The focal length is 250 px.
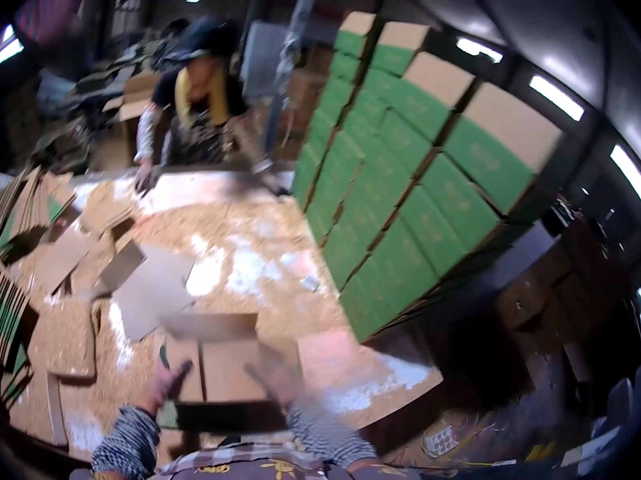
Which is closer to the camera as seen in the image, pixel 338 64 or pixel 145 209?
pixel 338 64

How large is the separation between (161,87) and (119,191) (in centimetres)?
49.0

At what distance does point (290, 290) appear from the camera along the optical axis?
2.689 ft

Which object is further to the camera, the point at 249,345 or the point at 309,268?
the point at 309,268

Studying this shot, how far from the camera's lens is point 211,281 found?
74.0 centimetres

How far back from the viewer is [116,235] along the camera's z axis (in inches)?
26.53

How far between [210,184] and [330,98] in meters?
0.641

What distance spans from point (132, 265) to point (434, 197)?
2.854 ft

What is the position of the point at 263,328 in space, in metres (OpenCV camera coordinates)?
(-0.172, 0.267, 0.697)

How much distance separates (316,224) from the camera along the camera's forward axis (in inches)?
38.42

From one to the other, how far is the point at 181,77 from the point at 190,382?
1.025 metres

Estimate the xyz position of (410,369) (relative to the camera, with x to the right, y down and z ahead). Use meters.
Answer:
(0.316, 0.453, 0.731)

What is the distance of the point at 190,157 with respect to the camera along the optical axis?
105.3 centimetres

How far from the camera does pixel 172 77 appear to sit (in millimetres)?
686

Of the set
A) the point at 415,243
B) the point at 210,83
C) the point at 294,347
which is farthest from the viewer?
the point at 210,83

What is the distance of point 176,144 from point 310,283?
3.017 ft

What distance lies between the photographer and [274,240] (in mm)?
946

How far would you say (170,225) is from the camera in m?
0.809

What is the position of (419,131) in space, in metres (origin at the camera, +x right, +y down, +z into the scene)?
(0.219, -0.239, 0.474)

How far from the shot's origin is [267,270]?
845 mm

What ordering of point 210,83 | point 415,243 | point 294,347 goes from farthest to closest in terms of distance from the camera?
point 210,83 → point 294,347 → point 415,243

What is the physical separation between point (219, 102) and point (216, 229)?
53.0 cm

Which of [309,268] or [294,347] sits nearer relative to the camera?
[294,347]
